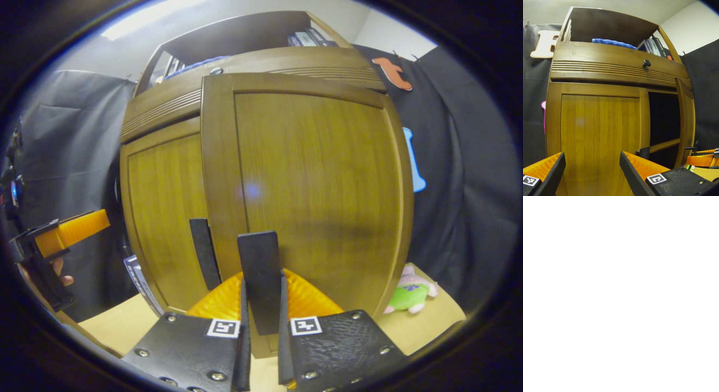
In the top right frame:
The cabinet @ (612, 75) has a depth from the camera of 27.8 cm.
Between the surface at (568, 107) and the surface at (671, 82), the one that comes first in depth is the surface at (568, 107).
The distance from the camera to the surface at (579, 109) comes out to 22.8 cm.
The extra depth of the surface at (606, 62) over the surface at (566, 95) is 6.1 cm.
